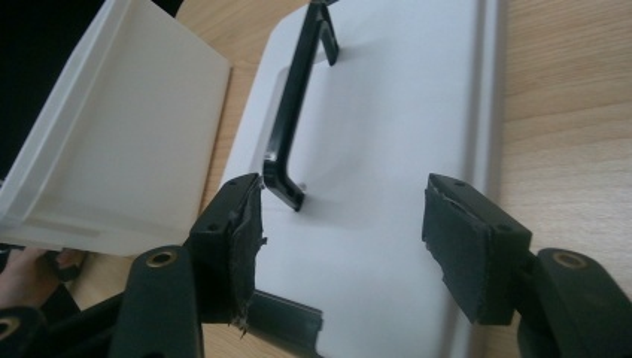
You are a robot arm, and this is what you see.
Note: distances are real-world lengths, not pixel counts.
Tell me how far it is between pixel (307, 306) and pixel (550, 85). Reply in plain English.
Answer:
approx 14.6 centimetres
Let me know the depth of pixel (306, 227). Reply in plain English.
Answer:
Maybe 16.7 centimetres.
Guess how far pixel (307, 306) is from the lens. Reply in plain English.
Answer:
That's 14.8 centimetres.
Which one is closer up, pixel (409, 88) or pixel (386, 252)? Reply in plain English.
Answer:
That would be pixel (386, 252).
